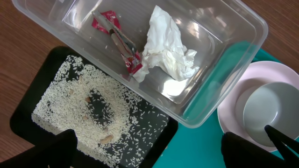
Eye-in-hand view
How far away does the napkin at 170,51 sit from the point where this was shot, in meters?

About 0.264 meters

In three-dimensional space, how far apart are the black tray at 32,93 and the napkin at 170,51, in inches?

About 11.0 inches

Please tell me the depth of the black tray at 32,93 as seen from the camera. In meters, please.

About 0.295 meters

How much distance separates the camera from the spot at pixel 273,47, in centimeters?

About 31.7 centimeters

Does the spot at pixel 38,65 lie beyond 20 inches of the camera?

No

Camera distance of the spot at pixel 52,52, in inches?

About 11.3 inches

